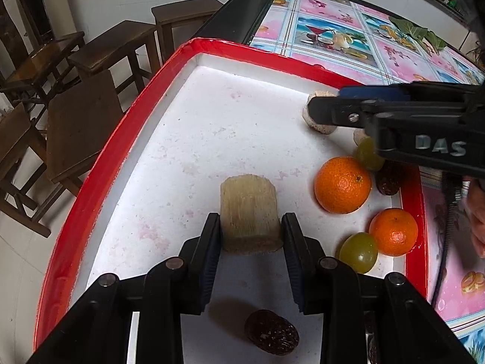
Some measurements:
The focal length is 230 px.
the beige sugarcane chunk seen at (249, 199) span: 41 mm
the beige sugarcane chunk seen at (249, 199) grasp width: 29 mm
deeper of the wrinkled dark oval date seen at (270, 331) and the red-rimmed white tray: the red-rimmed white tray
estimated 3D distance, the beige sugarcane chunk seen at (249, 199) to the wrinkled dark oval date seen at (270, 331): 67 mm
